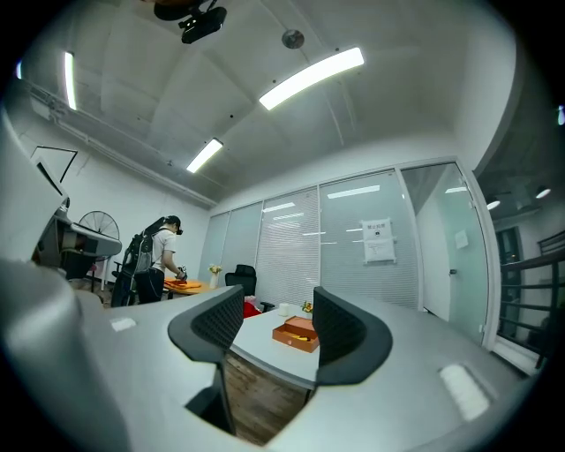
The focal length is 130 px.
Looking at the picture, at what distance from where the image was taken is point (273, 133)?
92.85 inches

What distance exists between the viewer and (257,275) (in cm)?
202.9

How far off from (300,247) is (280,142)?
7.095 feet

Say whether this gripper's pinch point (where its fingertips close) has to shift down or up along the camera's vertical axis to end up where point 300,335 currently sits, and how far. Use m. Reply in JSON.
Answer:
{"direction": "down", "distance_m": 0.589}

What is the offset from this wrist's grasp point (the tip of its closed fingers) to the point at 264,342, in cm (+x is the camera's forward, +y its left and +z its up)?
(43.1, 7.4, -55.3)

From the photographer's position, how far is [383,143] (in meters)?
1.47

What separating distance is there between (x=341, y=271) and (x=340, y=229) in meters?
0.50

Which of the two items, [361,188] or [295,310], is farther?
[361,188]

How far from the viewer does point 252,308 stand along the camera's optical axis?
58.46 inches

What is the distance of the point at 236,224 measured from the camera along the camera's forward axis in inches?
110.25

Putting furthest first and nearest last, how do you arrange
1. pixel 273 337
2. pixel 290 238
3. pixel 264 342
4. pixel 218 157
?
pixel 218 157 → pixel 290 238 → pixel 273 337 → pixel 264 342

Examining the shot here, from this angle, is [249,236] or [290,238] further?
[249,236]

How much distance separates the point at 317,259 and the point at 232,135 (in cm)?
271.7

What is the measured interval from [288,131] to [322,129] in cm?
65.8

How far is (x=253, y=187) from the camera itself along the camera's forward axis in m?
2.84

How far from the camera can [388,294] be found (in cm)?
102.5

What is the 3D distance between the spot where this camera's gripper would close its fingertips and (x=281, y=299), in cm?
184.1

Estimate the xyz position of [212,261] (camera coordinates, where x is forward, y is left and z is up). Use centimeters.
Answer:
(292.5, 162.3, -93.0)

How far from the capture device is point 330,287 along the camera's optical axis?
4.562 feet

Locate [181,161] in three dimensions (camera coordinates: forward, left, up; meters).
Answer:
(3.144, 2.852, 1.755)

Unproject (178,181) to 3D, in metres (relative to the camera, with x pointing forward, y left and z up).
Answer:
(3.103, 2.818, 1.149)

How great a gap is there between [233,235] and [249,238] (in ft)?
1.76

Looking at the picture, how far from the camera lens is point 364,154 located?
5.288 ft

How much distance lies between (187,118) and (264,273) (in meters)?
3.38

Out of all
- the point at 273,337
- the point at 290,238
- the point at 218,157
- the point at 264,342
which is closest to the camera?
the point at 264,342

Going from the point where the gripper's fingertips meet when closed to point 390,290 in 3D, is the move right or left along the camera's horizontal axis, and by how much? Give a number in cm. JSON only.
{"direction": "right", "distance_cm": 110.9}
